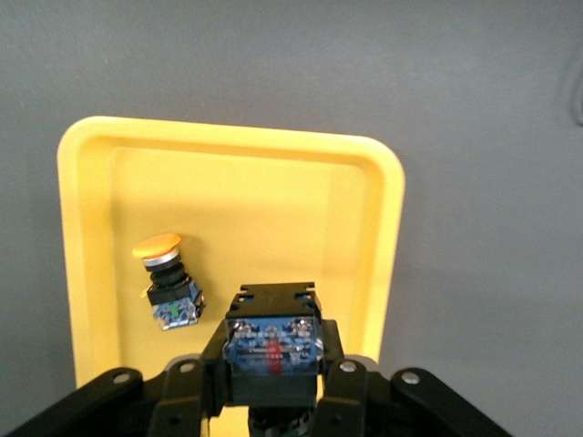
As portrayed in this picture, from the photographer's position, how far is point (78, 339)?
30.7 centimetres

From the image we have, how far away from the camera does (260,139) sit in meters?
0.259

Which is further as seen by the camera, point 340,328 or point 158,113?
point 340,328

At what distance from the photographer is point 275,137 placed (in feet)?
0.849

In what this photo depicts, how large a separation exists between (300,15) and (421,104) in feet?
0.385

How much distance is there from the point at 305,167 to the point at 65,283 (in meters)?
0.250

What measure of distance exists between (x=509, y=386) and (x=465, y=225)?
172mm

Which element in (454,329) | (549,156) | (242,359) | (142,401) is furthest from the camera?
(454,329)

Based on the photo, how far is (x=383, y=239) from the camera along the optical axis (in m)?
0.277

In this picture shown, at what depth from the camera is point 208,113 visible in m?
0.287

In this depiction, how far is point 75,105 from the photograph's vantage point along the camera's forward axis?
0.951 feet

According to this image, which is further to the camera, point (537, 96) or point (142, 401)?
point (537, 96)

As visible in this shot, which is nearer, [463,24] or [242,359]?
[242,359]

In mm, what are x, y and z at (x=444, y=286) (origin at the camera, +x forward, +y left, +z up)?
(316, -136, -60)

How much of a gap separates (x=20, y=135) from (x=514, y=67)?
16.07 inches

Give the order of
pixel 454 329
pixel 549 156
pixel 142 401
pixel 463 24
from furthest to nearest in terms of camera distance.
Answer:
pixel 454 329
pixel 549 156
pixel 463 24
pixel 142 401

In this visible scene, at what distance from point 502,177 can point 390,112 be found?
109mm

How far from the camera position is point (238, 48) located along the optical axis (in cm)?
27.6

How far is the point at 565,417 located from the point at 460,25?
1.237ft

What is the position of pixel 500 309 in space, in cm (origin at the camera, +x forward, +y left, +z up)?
(31.9, -18.9, -8.2)

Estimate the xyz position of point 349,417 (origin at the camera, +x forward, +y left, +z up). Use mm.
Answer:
(86, -14, -49)

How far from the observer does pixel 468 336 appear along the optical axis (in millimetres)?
327

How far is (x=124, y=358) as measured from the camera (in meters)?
0.340
